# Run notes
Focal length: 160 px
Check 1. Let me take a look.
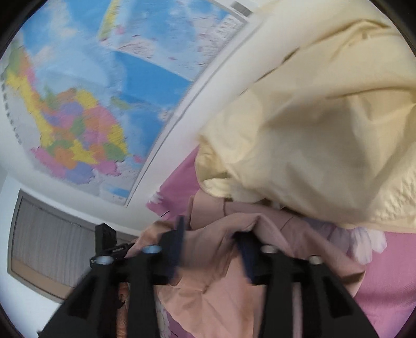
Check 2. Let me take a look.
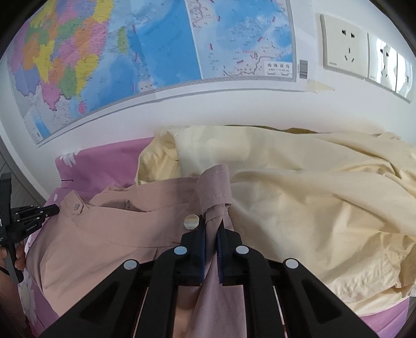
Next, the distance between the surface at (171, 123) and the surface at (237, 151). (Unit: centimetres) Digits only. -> 13.5
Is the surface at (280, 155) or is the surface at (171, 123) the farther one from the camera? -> surface at (171, 123)
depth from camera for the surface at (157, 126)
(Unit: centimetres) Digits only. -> 27.0
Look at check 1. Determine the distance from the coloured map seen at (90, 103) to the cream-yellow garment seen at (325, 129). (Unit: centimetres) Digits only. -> 39.0
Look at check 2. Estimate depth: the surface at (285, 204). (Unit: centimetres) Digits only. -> 11.9
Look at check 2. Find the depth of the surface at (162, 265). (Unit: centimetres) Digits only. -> 6.4
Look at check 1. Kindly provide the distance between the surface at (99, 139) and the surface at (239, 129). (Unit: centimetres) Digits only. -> 36.6
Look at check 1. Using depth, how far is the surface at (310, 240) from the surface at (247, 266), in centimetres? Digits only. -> 7.2
